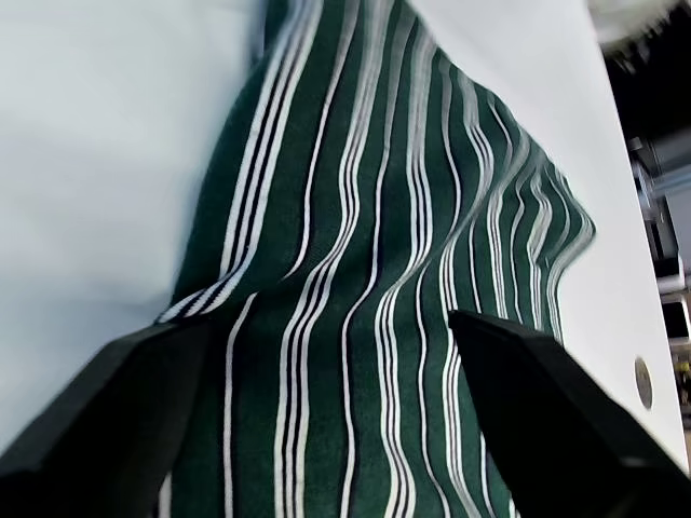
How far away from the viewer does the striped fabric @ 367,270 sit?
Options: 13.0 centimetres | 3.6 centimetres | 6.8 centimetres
13.0 centimetres
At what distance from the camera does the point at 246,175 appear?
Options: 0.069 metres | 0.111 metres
0.111 metres
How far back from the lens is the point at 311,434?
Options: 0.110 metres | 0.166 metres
0.110 metres
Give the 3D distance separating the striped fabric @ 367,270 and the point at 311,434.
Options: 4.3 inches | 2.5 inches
2.5 inches
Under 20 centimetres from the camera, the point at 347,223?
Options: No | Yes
Yes
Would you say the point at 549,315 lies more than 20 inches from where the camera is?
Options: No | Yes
No
